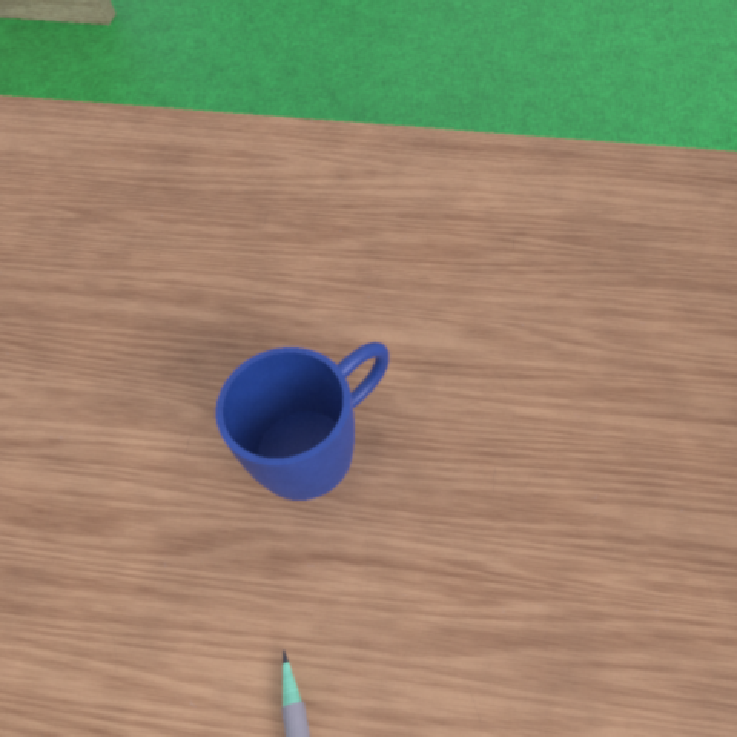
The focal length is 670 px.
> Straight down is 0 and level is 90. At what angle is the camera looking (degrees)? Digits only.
32
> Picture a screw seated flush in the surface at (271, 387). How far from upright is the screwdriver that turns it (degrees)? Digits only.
86
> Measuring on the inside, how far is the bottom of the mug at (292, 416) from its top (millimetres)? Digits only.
68
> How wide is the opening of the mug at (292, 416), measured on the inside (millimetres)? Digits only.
72
